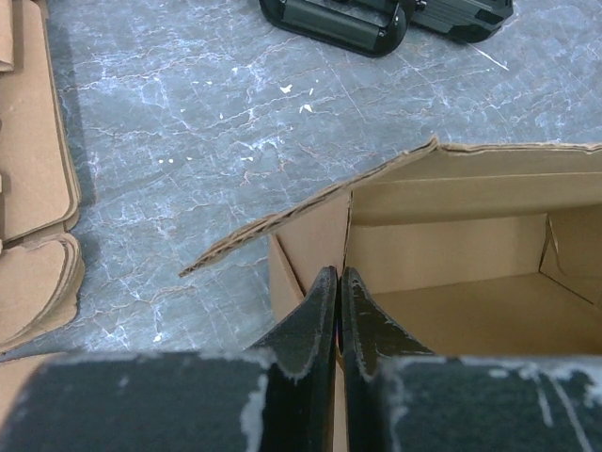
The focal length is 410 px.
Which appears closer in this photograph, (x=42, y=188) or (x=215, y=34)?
(x=42, y=188)

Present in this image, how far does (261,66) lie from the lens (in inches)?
14.31

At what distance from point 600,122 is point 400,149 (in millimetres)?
269

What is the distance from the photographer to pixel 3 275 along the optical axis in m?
0.262

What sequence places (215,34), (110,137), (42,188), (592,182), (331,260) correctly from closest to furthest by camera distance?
(331,260) < (592,182) < (42,188) < (110,137) < (215,34)

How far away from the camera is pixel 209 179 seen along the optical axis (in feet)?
1.072

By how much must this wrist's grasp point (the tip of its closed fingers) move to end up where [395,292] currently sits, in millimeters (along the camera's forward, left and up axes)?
(184, -65, -36)

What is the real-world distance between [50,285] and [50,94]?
0.127m

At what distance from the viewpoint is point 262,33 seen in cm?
37.3

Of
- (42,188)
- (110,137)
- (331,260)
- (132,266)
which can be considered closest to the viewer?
(331,260)

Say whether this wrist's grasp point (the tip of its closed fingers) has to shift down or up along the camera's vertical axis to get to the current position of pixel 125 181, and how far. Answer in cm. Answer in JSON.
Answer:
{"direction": "up", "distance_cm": 5.2}

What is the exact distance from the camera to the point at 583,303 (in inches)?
12.26

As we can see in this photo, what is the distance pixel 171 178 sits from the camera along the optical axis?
1.055 ft

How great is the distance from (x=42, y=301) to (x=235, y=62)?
234 millimetres

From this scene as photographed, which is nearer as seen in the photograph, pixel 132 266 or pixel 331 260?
pixel 331 260

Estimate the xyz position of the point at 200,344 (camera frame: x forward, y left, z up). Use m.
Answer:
(0.293, 0.069, -0.083)

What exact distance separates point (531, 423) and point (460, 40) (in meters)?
0.475

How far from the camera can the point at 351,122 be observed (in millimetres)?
367

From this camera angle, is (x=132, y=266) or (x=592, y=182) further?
(x=132, y=266)

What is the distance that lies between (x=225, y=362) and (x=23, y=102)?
12.63 inches

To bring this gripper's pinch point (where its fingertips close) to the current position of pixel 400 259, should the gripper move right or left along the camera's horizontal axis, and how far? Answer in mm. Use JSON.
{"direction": "right", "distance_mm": 68}

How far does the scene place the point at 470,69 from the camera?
1.358 ft

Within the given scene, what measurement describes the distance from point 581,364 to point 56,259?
285mm

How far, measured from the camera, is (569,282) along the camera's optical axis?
1.077 feet

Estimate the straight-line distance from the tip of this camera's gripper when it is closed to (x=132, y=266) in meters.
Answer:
0.200

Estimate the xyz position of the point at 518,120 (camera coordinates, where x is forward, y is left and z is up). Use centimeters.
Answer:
(40.9, -23.2, 11.3)

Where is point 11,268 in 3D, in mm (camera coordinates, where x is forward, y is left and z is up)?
(263, 173, -26)
